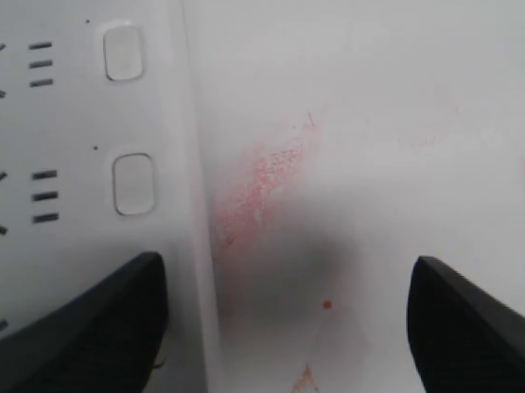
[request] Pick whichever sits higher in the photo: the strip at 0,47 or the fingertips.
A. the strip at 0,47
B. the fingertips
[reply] A
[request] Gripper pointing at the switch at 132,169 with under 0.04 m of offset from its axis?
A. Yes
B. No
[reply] B
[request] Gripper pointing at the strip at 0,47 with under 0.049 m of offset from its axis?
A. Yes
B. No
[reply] B
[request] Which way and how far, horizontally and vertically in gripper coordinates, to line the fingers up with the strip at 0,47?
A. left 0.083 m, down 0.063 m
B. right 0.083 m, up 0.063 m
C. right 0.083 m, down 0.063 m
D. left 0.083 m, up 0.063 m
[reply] D
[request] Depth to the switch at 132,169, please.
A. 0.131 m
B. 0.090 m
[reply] A
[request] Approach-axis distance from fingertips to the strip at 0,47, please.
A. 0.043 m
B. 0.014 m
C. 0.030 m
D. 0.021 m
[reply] A
